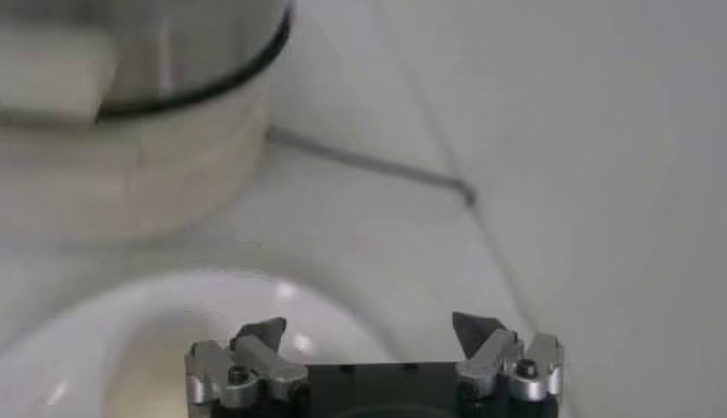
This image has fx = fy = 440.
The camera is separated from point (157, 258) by 14in.
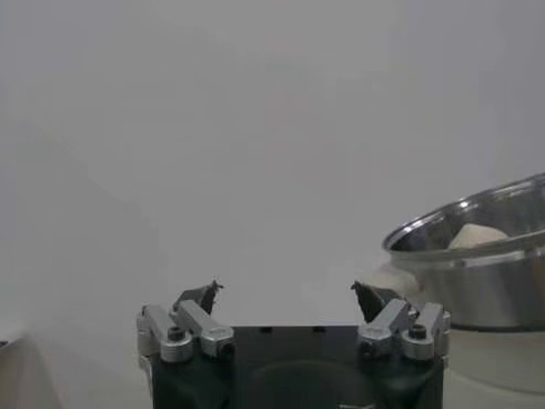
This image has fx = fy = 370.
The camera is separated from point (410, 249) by 18in.
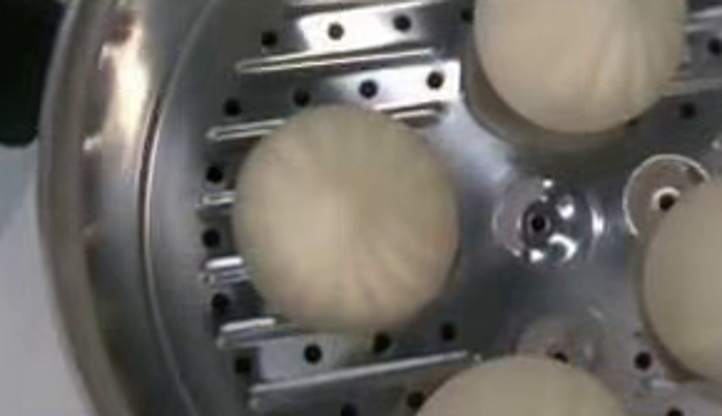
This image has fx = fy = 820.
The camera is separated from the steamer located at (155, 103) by 12in.
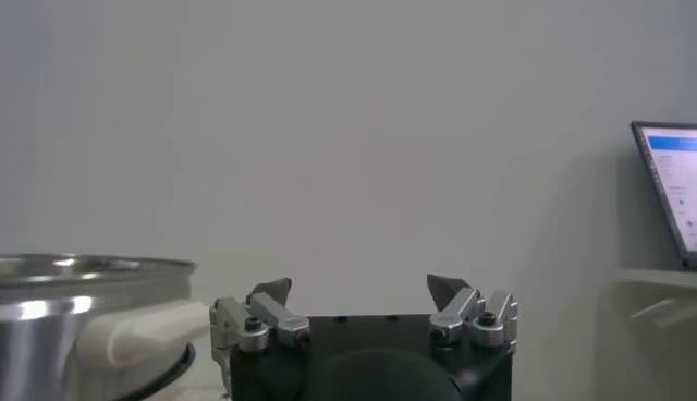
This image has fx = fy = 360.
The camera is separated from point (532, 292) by 24in.
